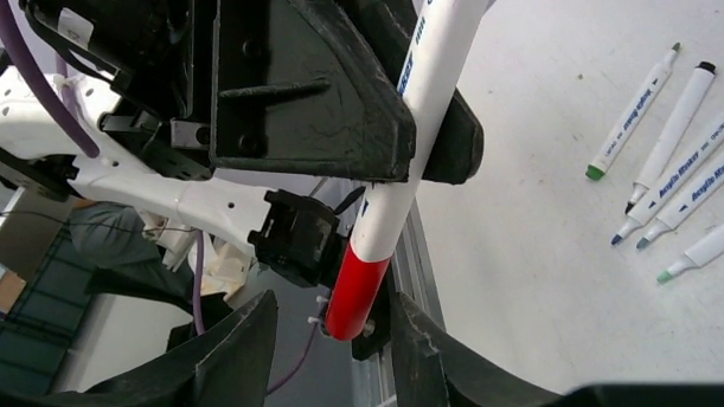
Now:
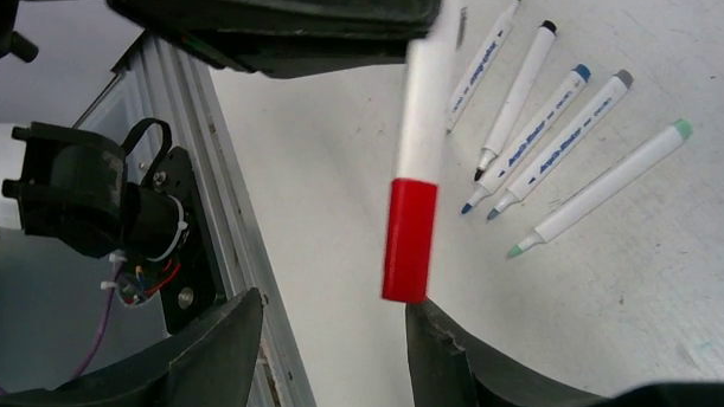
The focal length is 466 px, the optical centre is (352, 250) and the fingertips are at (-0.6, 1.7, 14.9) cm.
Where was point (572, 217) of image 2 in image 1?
out of view
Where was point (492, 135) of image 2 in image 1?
[642, 171]
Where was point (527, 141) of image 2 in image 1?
[679, 172]
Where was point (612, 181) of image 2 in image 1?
out of view
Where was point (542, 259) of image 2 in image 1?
[695, 284]
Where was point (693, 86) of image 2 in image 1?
out of view
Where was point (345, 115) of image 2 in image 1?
[512, 170]
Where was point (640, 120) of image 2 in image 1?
out of view
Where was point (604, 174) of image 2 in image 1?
out of view
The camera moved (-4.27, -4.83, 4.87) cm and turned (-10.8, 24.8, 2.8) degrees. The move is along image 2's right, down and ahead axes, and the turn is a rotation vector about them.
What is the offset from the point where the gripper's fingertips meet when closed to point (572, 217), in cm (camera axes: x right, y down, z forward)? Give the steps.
In image 1: out of view, so can't triangulate
Depth ≈ 25.9 cm
Right of the camera ≈ 12.4 cm
Down from the camera ≈ -1.9 cm
Offset = (right, down, depth) - fingertips = (12.4, -1.9, 25.9) - (-0.6, 1.7, 14.9) = (13.0, -3.6, 11.0) cm
Between the fingers? no
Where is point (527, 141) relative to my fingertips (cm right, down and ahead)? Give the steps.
In image 1: (679, 172)
Lens distortion: small
Without the rotation = (679, 172) rotated by (10.8, -24.8, -2.8) degrees = (439, 89)
Parallax in x = 439 - 527 = -88 px
Pixels from centre = 439 - 352 = 87 px
Depth = (focal length × move right - pixels from centre × move ahead) / parallax = (466 × (-4.27) - 87 × 4.87) / (-88) = (-1989.82 - 423.69) / (-88) = -2413.51 / (-88) = 27.4 cm
Right of the camera = (x - centre x) × depth / focal length = (527 - 352) × 27.4 / 466 = 10.3 cm
Down from the camera = (y - centre y) × depth / focal length = (141 - 250) × 27.4 / 466 = -6.4 cm
Offset = (right, down, depth) - fingertips = (10.3, -6.4, 27.4) - (-0.6, 1.7, 14.9) = (10.9, -8.1, 12.5) cm
Between the fingers? no
